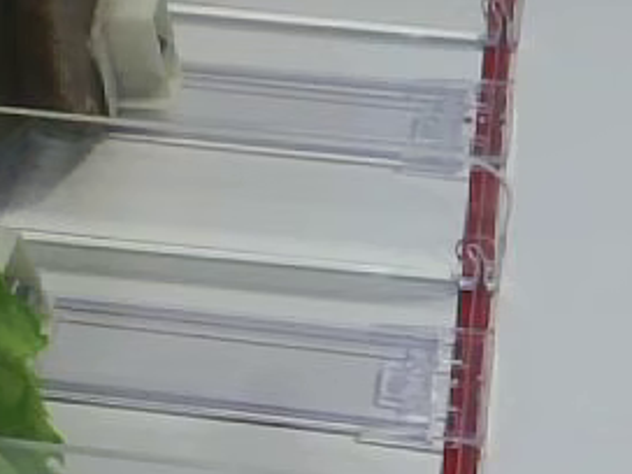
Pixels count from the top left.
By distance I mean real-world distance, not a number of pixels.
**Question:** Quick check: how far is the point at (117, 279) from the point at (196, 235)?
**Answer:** ~2.9 cm.

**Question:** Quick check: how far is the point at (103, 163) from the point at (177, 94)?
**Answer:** ~4.0 cm.

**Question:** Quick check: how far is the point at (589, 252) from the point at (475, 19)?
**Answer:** ~11.6 cm.

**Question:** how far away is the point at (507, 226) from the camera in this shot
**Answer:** ~36.6 cm.

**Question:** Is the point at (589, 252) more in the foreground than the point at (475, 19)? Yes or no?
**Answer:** Yes.

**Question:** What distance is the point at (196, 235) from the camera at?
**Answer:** ~37.0 cm.

